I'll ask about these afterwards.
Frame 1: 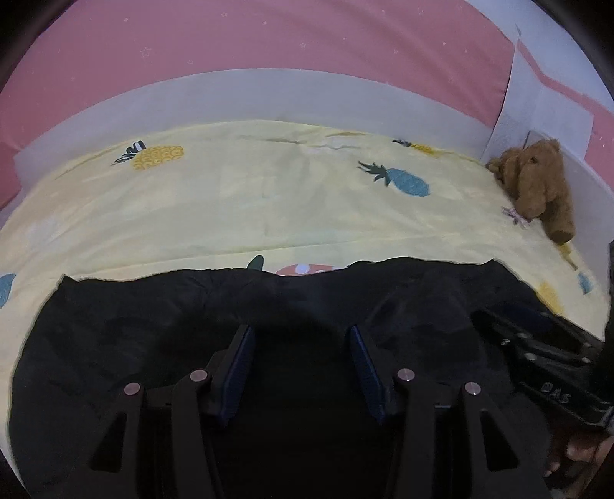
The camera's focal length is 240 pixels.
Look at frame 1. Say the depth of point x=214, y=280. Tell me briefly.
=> Maybe 156 mm.
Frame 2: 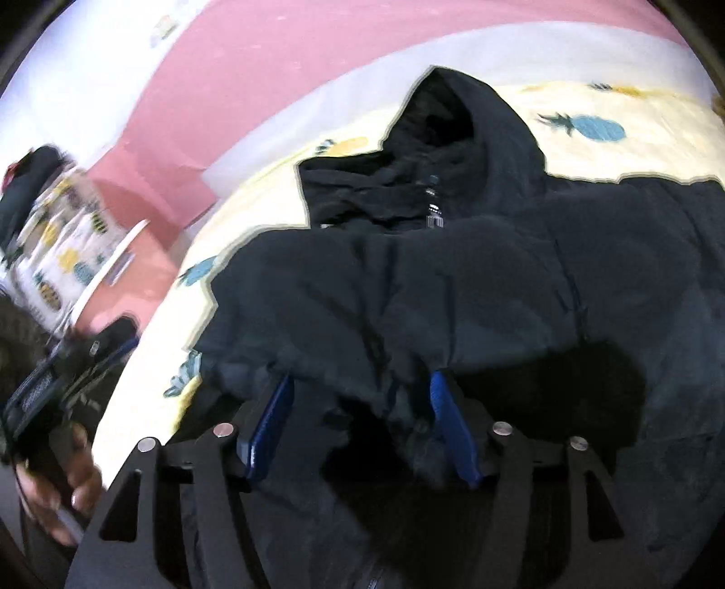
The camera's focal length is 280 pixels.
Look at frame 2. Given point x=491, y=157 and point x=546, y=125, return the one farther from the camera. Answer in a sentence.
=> Point x=546, y=125 is the farther one.
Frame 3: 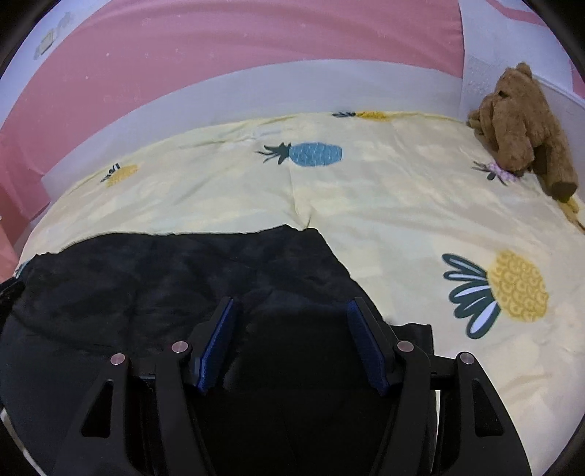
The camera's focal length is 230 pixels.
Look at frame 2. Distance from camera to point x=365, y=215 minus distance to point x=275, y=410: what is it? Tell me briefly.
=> Roughly 176 mm farther from the camera.
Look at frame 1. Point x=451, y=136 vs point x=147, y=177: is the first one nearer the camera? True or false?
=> false
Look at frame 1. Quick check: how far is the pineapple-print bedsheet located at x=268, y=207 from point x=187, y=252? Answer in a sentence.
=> My estimate is 127 mm.
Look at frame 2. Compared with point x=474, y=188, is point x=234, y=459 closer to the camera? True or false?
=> true
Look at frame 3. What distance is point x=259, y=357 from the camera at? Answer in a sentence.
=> Its depth is about 106 mm.
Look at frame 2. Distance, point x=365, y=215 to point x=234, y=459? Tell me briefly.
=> Roughly 240 mm in a straight line.
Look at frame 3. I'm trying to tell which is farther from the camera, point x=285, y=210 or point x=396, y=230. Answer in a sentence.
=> I'd go with point x=285, y=210.
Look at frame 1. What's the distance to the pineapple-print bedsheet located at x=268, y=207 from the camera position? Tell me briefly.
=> 315 mm or so.
